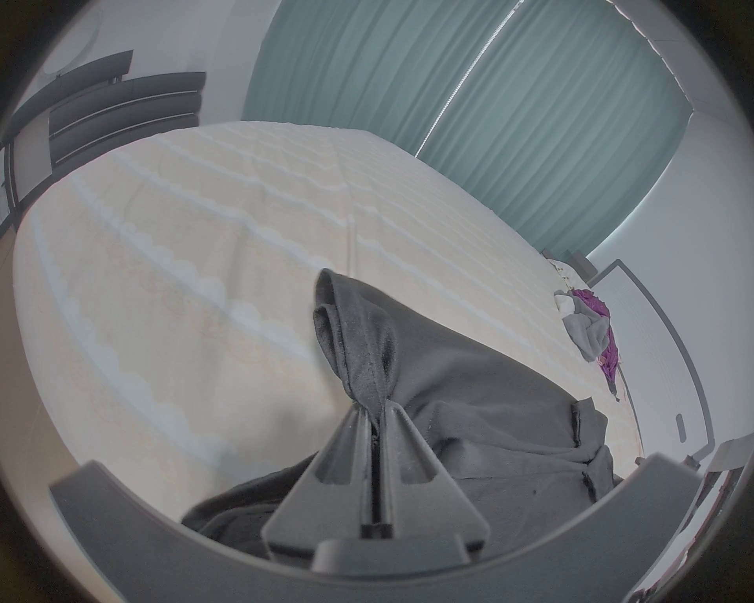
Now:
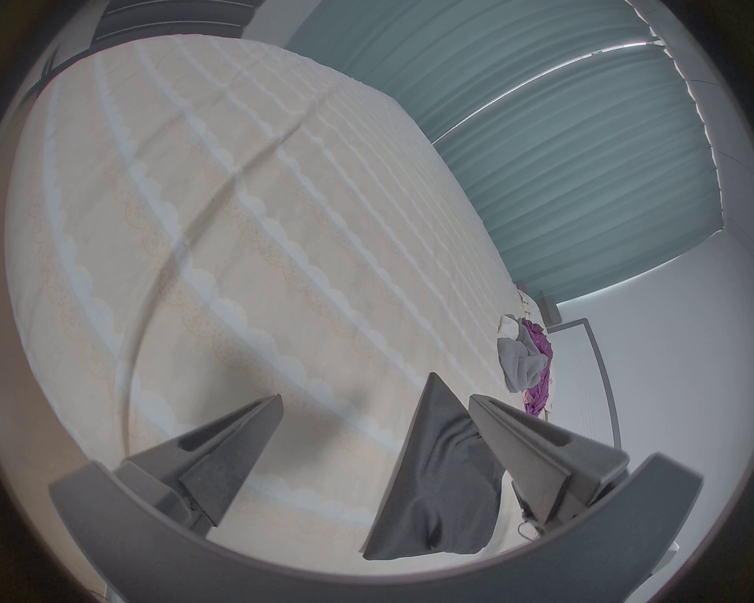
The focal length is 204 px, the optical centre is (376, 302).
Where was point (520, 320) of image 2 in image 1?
[570, 293]
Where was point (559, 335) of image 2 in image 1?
[601, 285]
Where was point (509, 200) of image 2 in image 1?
[505, 180]
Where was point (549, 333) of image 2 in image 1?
[595, 290]
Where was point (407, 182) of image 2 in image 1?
[440, 213]
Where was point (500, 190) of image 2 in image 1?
[494, 174]
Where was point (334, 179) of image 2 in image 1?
[407, 244]
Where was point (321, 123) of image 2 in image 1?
[357, 189]
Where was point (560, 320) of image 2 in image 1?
[595, 270]
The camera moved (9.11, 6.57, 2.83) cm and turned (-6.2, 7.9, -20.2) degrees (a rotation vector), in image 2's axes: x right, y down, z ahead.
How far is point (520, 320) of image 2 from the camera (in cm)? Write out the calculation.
Same point in image 1: (570, 293)
Lens distortion: too large to triangulate
Depth by eye ≈ 62.8 cm
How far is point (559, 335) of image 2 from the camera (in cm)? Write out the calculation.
Same point in image 1: (601, 285)
Lens distortion: too large to triangulate
Depth by eye ≈ 123.6 cm
